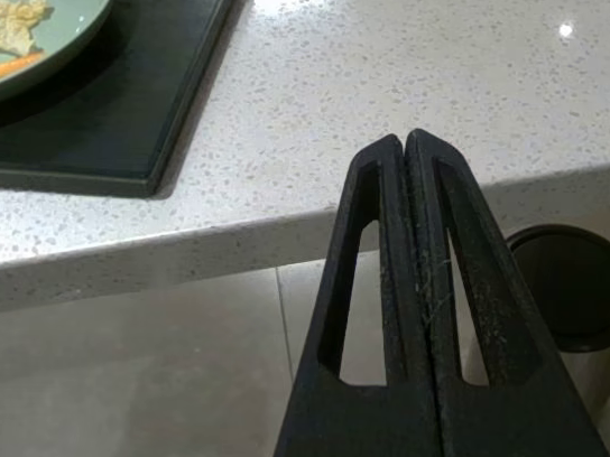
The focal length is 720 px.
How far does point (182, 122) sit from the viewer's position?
0.34m

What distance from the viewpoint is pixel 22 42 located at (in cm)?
40.7

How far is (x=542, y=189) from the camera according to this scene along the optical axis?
12.31 inches

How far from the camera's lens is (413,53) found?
35.6 centimetres

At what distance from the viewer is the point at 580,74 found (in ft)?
1.11

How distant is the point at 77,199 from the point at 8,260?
0.119ft

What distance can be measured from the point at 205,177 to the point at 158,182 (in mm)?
20

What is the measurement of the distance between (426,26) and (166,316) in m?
0.97

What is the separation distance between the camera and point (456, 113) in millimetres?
326

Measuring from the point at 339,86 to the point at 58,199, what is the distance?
0.445 feet

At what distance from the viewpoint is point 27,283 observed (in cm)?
30.9

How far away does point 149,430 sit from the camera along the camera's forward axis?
113.1 centimetres

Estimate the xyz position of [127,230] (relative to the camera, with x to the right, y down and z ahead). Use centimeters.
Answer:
(-7.2, 0.1, 30.1)

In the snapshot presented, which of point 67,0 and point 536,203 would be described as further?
point 67,0

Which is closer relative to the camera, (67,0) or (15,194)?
(15,194)

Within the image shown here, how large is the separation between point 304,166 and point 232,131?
0.04 meters

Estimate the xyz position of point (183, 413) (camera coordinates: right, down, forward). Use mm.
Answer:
(-185, 284, 1143)

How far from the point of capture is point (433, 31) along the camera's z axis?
14.40 inches

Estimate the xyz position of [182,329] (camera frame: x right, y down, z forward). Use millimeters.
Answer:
(-204, 169, 1239)

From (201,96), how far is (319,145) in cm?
7.1
